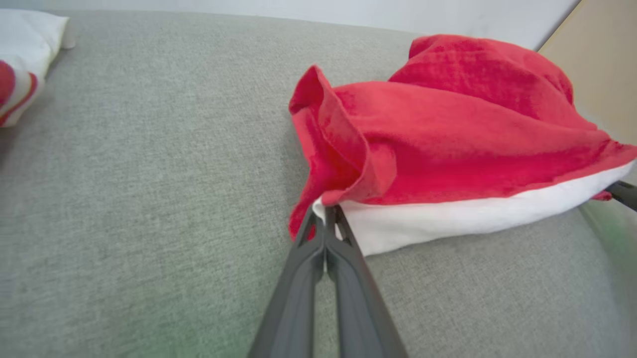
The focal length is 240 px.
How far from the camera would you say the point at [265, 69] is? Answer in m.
0.190
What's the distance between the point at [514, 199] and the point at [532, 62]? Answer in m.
0.108
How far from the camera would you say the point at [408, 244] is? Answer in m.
0.126
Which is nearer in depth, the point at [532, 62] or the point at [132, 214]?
point at [132, 214]
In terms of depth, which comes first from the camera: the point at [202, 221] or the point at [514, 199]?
point at [202, 221]
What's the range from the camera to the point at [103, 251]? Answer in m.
0.091
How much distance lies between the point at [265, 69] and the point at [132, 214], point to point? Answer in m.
0.138
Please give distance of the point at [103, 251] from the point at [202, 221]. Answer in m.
0.037
